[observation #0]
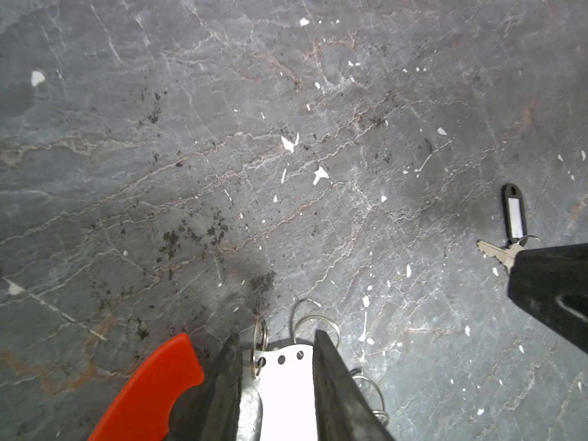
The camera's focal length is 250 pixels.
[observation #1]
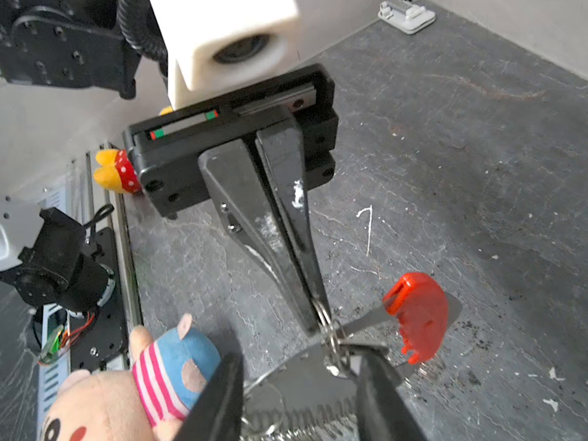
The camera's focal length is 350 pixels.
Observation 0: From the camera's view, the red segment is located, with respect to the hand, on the left.
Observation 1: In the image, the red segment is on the right.
